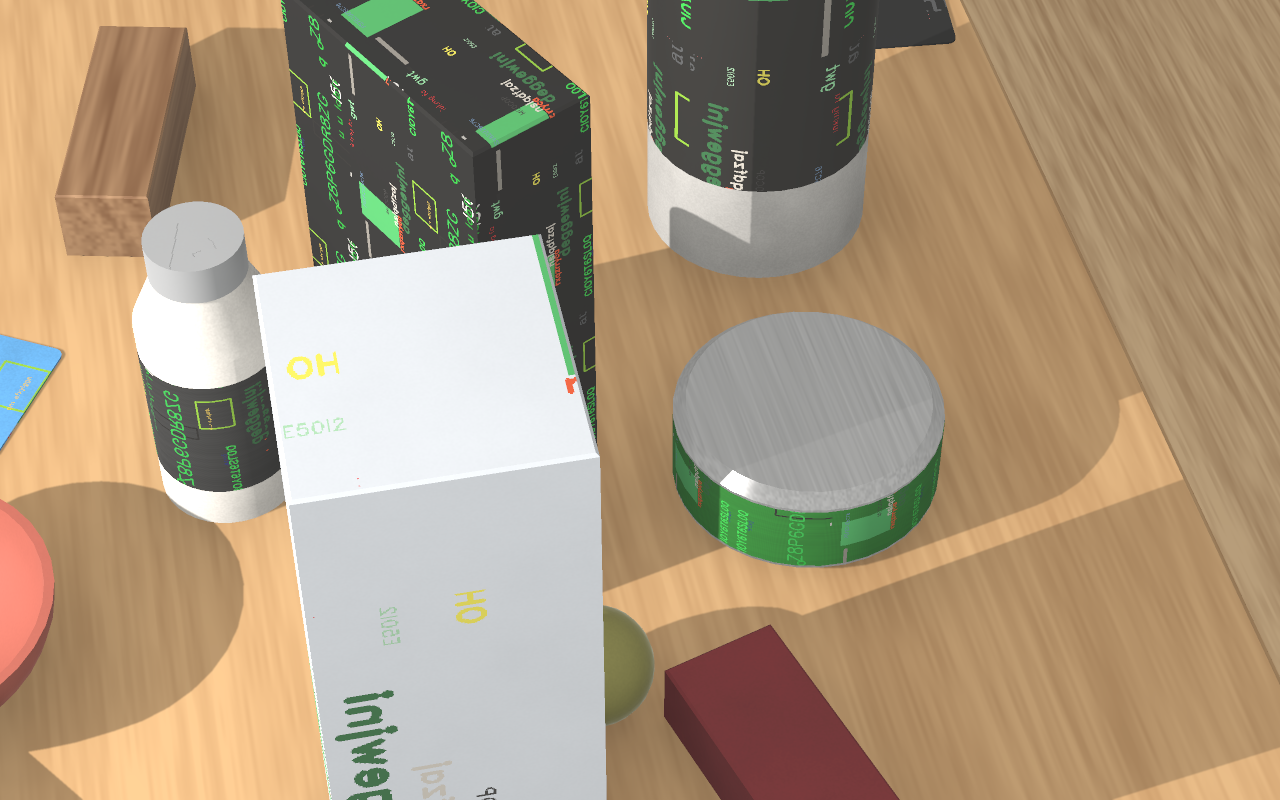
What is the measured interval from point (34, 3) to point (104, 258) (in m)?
0.147

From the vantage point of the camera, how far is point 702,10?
0.864m

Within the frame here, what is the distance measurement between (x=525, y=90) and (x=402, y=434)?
136 mm

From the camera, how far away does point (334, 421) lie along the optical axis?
2.013ft

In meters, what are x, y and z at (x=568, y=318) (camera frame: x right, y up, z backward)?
(-0.020, 0.023, -0.764)

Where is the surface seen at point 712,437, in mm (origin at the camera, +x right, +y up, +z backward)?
(22, -12, -843)

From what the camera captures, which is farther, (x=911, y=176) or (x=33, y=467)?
(x=911, y=176)

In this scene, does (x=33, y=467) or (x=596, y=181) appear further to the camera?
(x=596, y=181)

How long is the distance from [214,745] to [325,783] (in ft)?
0.119

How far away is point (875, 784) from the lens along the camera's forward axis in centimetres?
76.8

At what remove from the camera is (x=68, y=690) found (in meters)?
0.821

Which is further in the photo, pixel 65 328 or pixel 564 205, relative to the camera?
pixel 65 328

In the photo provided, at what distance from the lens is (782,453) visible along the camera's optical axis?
33.02 inches

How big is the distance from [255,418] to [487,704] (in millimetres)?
203

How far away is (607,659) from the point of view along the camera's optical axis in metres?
0.788

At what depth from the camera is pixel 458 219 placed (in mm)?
721

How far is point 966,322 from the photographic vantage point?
0.926m
